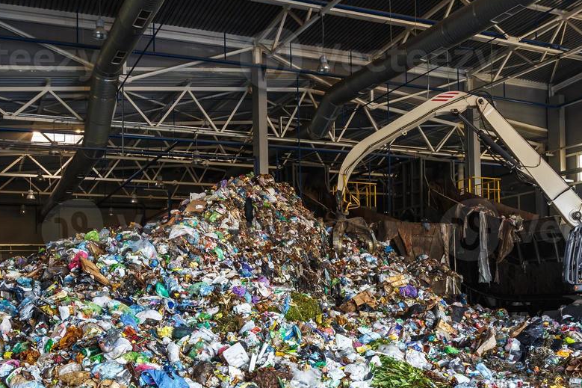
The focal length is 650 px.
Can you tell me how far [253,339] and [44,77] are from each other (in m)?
10.1

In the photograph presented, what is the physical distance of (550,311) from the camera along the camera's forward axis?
425 inches

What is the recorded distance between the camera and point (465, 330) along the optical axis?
942 centimetres

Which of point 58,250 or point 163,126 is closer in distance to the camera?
point 58,250

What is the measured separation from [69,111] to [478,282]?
1063 cm

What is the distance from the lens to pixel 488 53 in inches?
659

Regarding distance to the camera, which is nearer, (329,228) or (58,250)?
(58,250)

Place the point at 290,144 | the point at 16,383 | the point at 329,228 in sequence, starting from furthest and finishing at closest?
the point at 290,144 > the point at 329,228 > the point at 16,383

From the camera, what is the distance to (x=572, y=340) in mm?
8393

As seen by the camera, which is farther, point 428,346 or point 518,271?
point 518,271

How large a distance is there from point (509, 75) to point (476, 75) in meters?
0.91

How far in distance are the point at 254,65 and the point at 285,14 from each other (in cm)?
171

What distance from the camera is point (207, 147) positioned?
22.5 meters

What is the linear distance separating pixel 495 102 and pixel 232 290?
48.2 ft

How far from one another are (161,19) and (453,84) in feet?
26.5

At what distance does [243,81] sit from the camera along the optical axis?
1633cm

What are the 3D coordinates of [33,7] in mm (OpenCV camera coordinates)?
(-5198, -3728, 13899)

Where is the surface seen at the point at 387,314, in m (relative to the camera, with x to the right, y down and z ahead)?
(1.52, 1.89, 10.08)

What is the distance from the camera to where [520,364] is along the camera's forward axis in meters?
8.07

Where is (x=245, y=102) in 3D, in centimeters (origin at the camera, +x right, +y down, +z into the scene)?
(-125, -254, 1868)

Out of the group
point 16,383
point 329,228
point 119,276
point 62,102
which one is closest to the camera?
point 16,383

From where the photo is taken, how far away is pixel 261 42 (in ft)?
51.8

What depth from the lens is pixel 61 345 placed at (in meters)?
6.21
